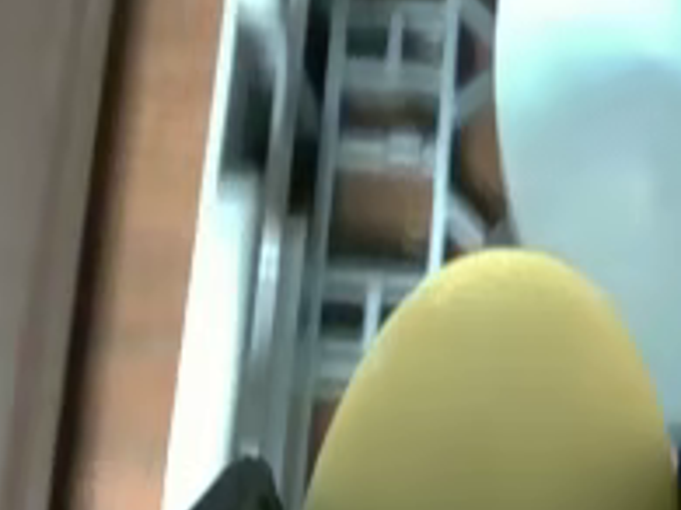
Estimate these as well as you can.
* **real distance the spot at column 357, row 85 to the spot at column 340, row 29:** 1.4 cm
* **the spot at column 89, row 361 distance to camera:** 27.4 cm
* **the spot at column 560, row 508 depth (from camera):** 9.1 cm
